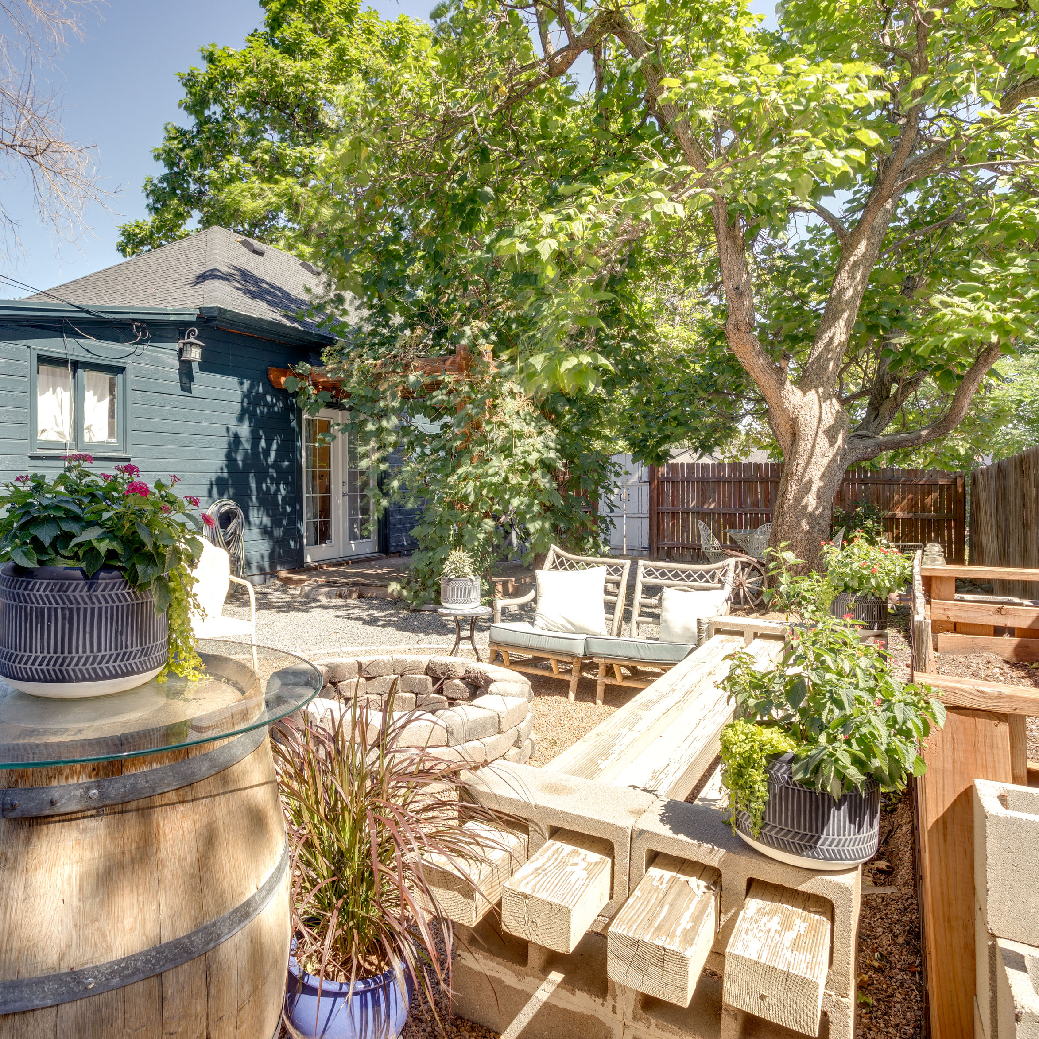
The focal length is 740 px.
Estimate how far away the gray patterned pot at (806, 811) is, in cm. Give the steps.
Edge pixels: (738, 812), (870, 857)
True size ≈ 27.2 cm
Apparent size = √((870 - 738)² + (857 - 812)²) = 139 px
Distance from the camera = focal length · true size / apparent size = 740 · 27.2 / 139 = 144.8 cm
